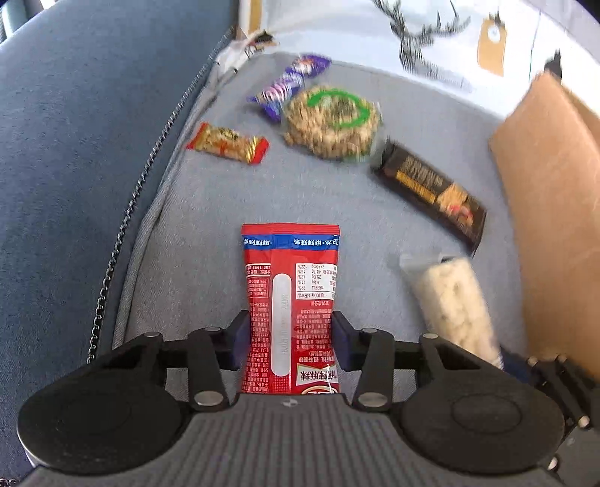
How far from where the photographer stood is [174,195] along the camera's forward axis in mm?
201

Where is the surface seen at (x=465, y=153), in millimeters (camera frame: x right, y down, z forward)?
(190, -107, 248)

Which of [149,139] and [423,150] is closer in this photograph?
[149,139]

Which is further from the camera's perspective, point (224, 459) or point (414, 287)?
point (414, 287)

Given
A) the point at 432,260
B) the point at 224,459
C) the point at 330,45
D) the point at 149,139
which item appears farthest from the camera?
the point at 330,45

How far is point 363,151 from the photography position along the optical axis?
0.693 ft

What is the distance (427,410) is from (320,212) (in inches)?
6.68

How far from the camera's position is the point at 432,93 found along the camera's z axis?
0.285 m

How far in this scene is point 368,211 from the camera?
8.30 inches

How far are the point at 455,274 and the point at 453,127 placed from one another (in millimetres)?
204

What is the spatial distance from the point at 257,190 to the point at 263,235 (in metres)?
0.059

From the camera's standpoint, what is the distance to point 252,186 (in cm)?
21.3

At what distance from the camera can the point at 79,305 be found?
11.7 cm

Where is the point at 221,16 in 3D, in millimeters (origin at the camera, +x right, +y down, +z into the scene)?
(-81, -272, 230)

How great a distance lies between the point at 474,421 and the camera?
0.043 m

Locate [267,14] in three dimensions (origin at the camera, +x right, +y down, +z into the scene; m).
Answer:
(-0.038, -0.371, 0.318)

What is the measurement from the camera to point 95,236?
0.425 feet

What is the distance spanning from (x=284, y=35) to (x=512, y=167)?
0.354 metres

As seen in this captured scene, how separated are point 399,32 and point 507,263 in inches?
14.52

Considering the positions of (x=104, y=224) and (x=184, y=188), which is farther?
(x=184, y=188)

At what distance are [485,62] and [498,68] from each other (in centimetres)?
3.1

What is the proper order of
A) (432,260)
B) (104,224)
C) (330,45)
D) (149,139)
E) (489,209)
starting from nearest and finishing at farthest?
(104,224) → (149,139) → (432,260) → (489,209) → (330,45)

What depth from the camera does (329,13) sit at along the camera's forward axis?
11.95 inches
